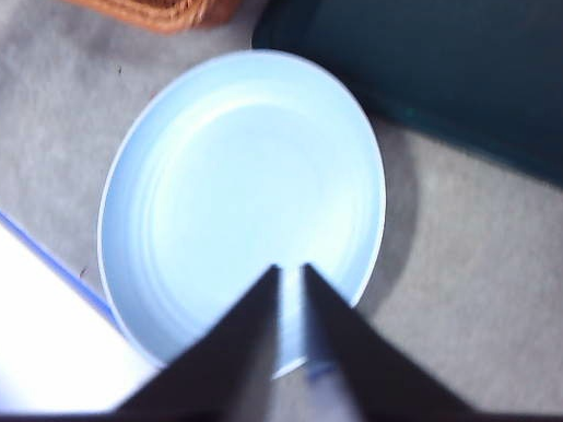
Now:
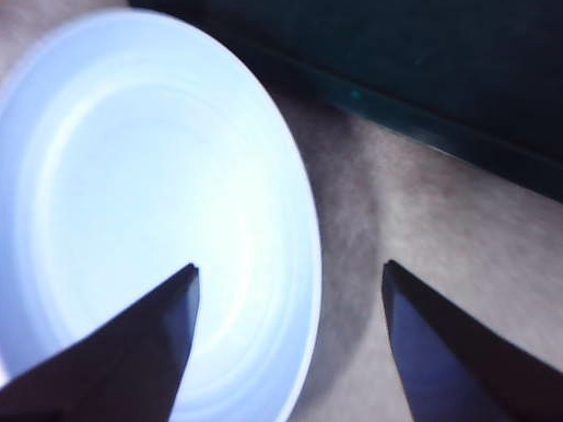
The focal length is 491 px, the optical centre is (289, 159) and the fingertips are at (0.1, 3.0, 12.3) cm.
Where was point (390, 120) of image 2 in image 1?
[432, 129]
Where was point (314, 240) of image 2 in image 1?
[381, 210]
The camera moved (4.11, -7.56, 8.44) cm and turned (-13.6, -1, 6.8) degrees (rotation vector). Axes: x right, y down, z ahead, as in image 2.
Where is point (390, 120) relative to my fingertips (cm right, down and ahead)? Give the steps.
Match in image 1: (432, 129)
Lens distortion: small
Without the rotation = (432, 129) rotated by (13.6, 1, -6.8) degrees = (437, -11)
Disparity in y = -11 - 120 = -131 px
Pixels from centre = -11 - 159 = -170 px
Depth = (focal length * move down - pixels from centre * move ahead) / disparity = (491 * (-7.56) - (-170) * 8.44) / (-131) = (-3711.96 - (-1434.8)) / (-131) = -2277.16 / (-131) = 17.4 cm
Right of the camera = (x - centre x) * depth / focal length = (390 - 289) * 17.4 / 491 = 3.6 cm
Down from the camera = (y - centre y) * depth / focal length = (120 - 159) * 17.4 / 491 = -1.4 cm
From the fingertips = (right, down, depth) - fingertips = (3.6, -1.4, 17.4) - (0.1, 3.0, 12.3) = (3.5, -4.4, 5.1) cm
Between the fingers? no
